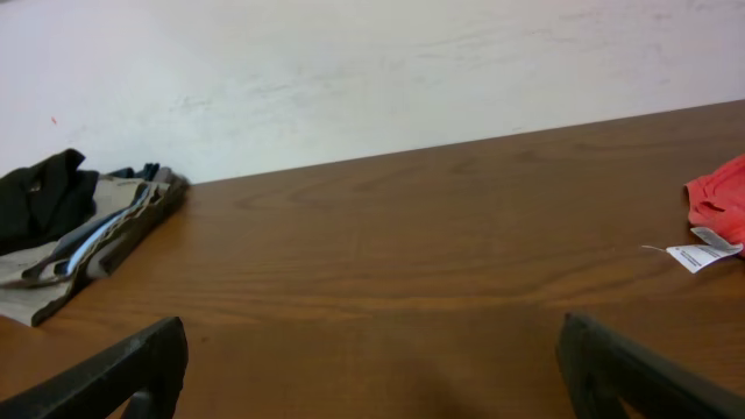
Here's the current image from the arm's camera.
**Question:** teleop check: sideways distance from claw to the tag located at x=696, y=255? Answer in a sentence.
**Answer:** The left/right gap between the gripper fingers and the tag located at x=696, y=255 measures 26.4 centimeters to the right.

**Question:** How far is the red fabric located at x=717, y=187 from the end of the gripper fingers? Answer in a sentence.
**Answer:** The straight-line distance between the gripper tips and the red fabric located at x=717, y=187 is 40.7 centimeters.

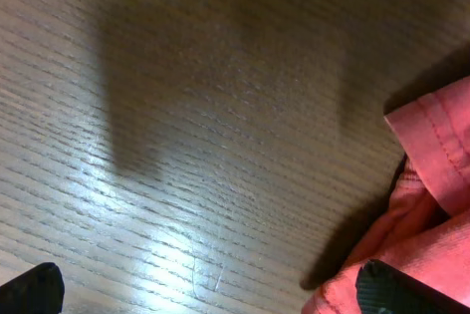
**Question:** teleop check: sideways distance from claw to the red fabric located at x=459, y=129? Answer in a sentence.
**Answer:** The left/right gap between the gripper fingers and the red fabric located at x=459, y=129 measures 9.5 centimeters to the right.

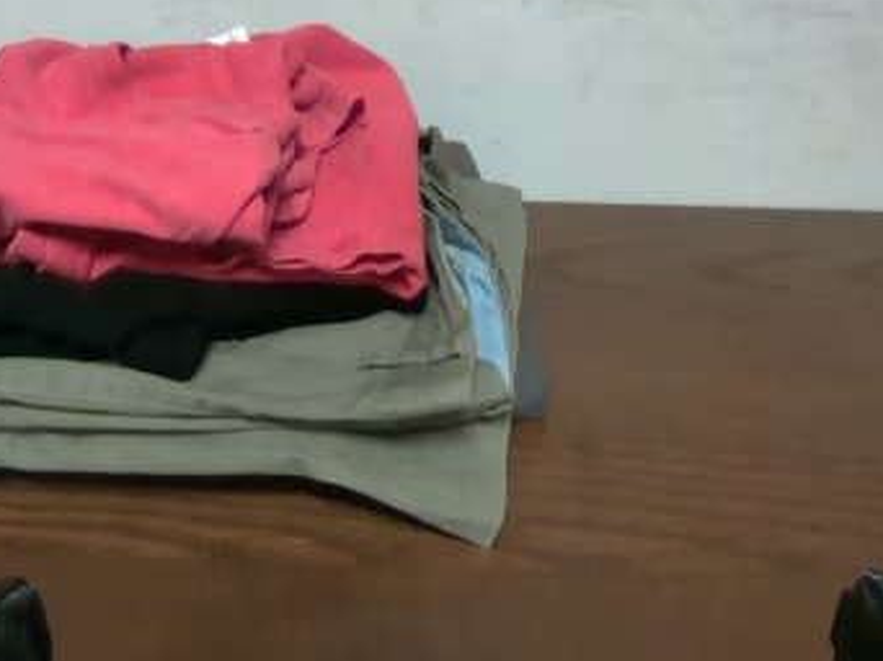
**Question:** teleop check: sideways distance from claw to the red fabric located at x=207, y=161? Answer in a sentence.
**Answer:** The left/right gap between the gripper fingers and the red fabric located at x=207, y=161 measures 9.5 centimeters to the left.

